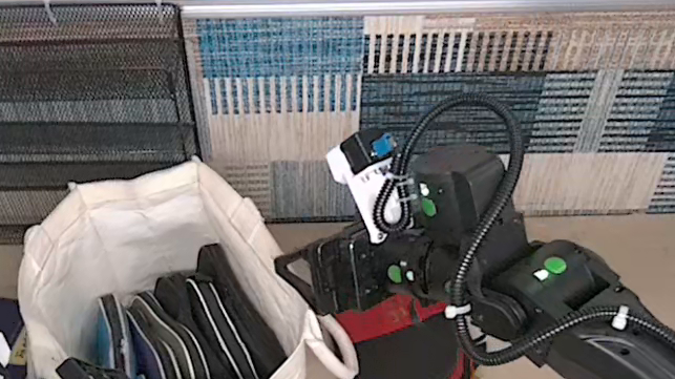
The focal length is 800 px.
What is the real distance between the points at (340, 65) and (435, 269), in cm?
51.8
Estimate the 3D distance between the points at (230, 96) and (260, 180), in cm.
15.5
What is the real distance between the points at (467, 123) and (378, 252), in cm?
53.6
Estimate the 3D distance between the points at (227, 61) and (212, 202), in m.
0.256
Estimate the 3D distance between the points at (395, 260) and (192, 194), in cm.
34.0
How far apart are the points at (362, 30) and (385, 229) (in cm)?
45.4
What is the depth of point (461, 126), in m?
1.142
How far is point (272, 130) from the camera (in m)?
1.141
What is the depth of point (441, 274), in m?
0.631
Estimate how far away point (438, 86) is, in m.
1.093
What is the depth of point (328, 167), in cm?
69.2
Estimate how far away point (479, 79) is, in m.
1.084
